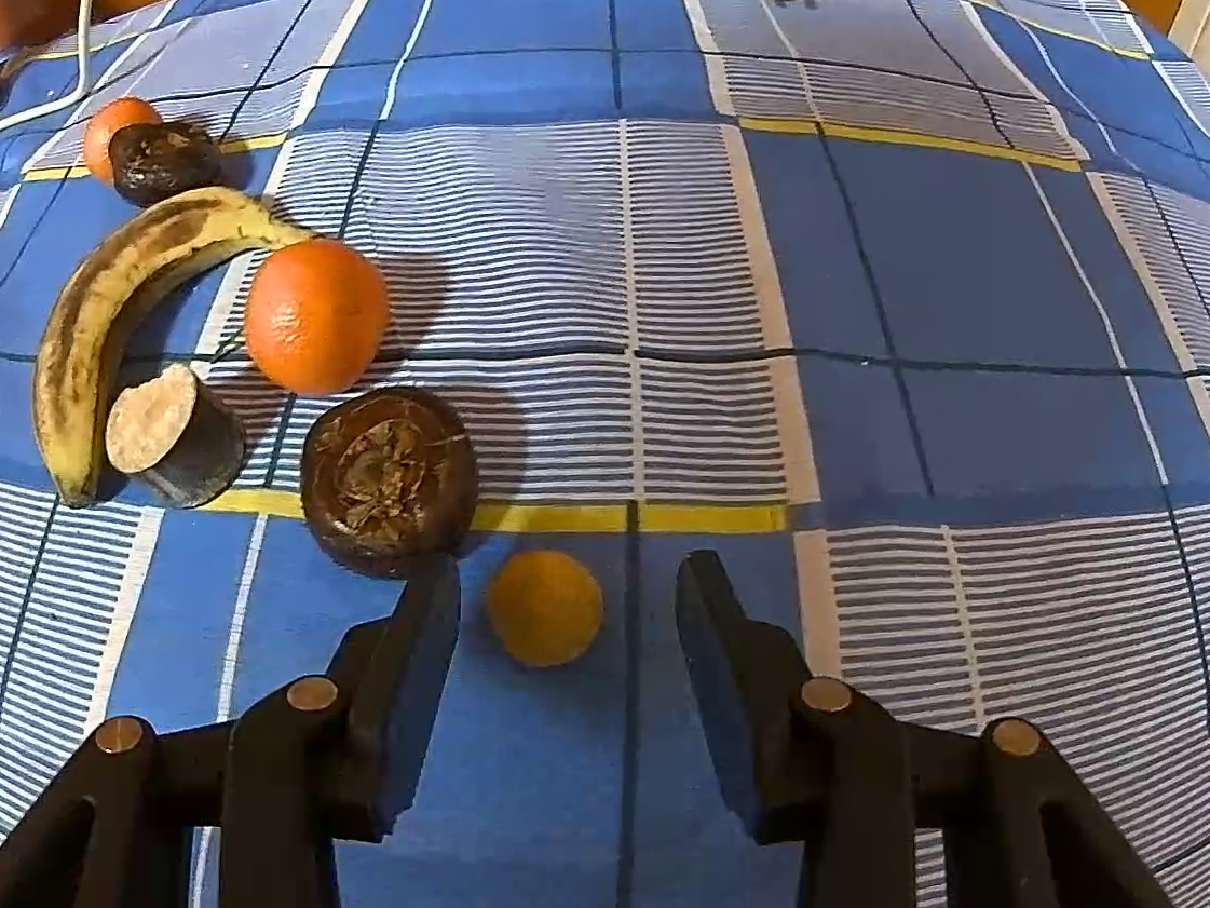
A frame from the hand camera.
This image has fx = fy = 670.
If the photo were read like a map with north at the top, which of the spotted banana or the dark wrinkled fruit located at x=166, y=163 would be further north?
the dark wrinkled fruit
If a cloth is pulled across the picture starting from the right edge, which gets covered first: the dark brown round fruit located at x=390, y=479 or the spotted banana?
the dark brown round fruit
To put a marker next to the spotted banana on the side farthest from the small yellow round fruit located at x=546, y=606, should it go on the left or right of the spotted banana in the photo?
left
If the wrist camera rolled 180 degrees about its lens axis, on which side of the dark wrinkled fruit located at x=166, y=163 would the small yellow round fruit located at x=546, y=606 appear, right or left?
left
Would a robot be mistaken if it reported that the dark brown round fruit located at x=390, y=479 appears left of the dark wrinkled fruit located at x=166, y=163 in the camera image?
yes
